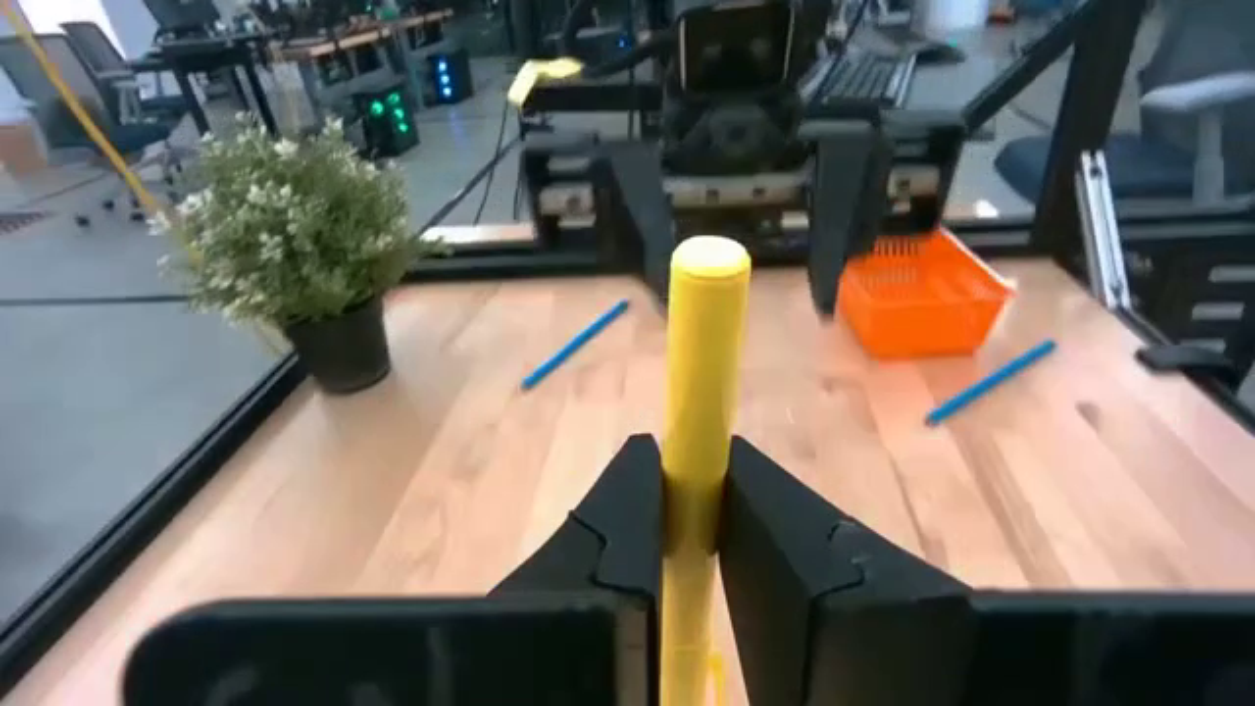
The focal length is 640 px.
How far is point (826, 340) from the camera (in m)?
0.556
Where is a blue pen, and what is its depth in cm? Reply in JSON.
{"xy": [1040, 352], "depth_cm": 50.5}
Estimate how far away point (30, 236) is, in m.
3.897
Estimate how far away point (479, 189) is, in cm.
351.3
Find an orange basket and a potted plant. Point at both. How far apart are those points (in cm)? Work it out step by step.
Orange basket: pixel (922, 320), depth ~ 50.1 cm
Potted plant: pixel (289, 232), depth ~ 44.1 cm
Difference in the image plane ~ 47.3 cm
Depth difference = 50.1 - 44.1 = 6.0 cm
Distance = sqrt(difference in the image plane**2 + depth difference**2) = sqrt(47.3**2 + 6.0**2) = 47.7 cm
